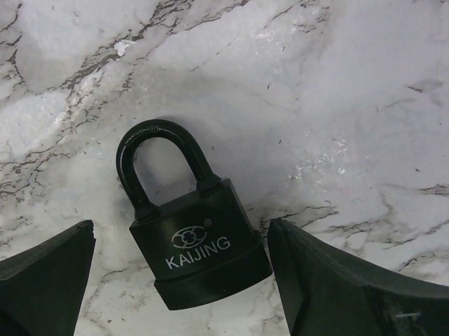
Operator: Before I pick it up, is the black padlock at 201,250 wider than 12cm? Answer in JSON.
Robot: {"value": false}
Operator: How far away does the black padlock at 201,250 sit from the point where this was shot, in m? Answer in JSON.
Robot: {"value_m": 0.145}
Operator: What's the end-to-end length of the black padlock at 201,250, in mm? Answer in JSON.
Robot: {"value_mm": 92}
